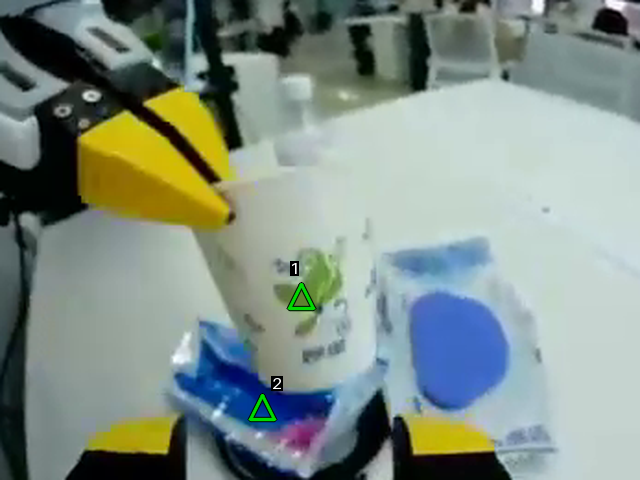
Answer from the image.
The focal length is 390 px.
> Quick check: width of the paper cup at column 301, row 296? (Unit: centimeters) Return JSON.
{"estimate_cm": 5.7}
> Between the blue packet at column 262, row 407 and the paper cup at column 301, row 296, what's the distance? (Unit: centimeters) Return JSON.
{"estimate_cm": 13.8}
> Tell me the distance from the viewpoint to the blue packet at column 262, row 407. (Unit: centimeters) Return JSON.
{"estimate_cm": 23.6}
